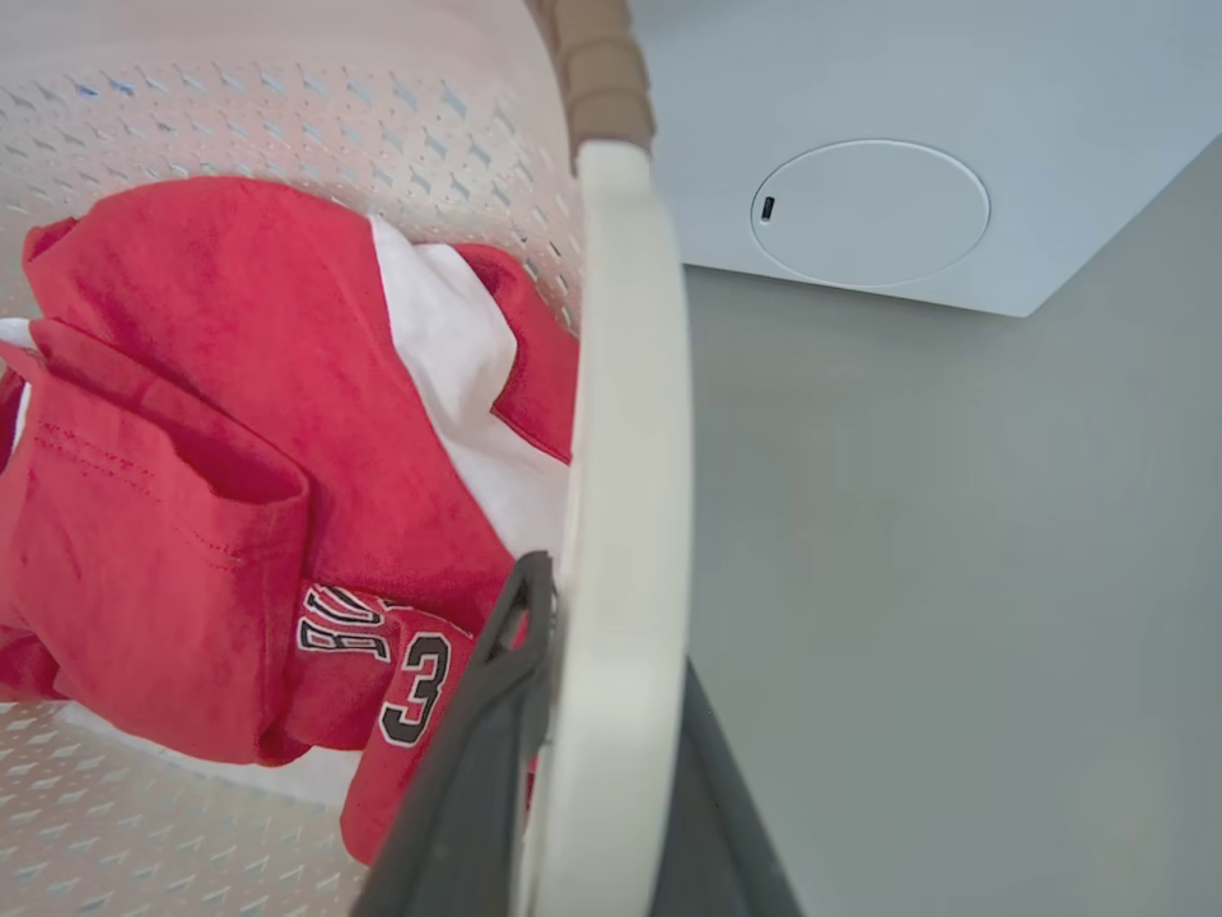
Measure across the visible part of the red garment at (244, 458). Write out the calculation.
Physical size ≈ 15.9 cm
Opposite edges: (125, 730), (352, 213)
Size in the image = √((352 − 125)² + (730 − 213)²) = 565 px
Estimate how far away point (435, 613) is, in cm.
17.2
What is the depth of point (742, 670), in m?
0.35
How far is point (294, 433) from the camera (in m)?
0.17
